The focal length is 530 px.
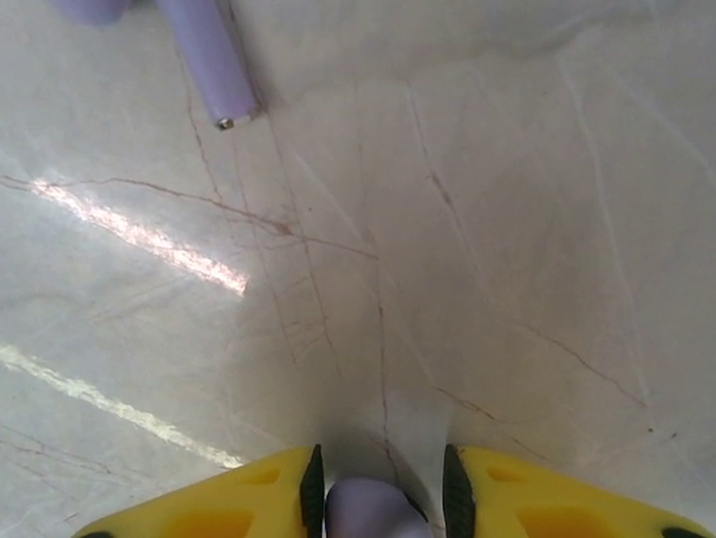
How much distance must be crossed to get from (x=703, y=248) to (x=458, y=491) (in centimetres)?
4.9

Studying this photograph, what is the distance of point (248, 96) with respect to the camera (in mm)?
68

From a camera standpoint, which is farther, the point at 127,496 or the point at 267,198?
the point at 127,496

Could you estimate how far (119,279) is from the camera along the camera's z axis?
0.085 m

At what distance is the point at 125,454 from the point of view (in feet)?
0.328

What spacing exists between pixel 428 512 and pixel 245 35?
0.084m

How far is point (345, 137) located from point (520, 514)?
5.4 centimetres

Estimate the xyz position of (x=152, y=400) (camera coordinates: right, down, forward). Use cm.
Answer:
(-3.6, 2.3, 9.4)

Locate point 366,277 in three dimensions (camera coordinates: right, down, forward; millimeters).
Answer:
(1, 1, 79)

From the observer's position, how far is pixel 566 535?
0.227ft

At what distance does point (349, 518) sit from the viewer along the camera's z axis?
8.6 cm

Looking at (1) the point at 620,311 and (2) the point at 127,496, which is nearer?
(1) the point at 620,311

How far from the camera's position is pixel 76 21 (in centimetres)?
6.5

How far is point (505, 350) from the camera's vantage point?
81 millimetres

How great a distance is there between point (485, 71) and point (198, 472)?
3.32 inches

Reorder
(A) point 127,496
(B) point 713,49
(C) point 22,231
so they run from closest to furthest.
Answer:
(B) point 713,49, (C) point 22,231, (A) point 127,496

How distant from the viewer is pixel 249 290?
8.3cm

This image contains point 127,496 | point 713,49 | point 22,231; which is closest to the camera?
point 713,49

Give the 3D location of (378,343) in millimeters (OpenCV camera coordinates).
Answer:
(3, 12, 83)

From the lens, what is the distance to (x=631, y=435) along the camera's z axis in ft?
0.276

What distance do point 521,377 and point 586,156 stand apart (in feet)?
0.115

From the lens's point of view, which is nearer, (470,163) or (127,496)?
(470,163)

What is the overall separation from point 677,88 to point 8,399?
0.386 feet
